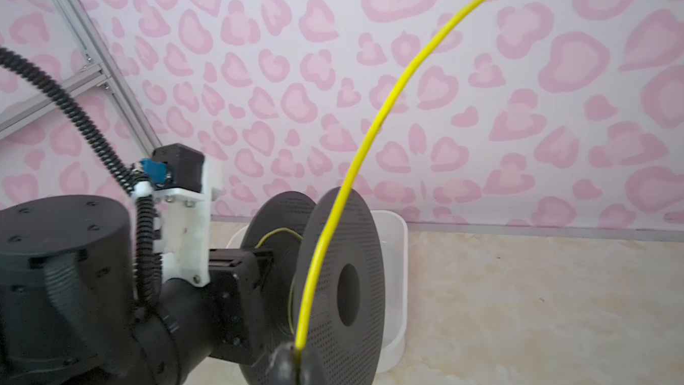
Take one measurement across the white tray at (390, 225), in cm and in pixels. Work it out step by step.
True size ≈ 22.5 cm
Edge pixels: (388, 211), (394, 365)
Apparent size = √((394 − 388)² + (365 − 211)²) = 154 px
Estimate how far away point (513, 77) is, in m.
0.460
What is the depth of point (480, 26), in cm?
44.4
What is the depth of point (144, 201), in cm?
20.7
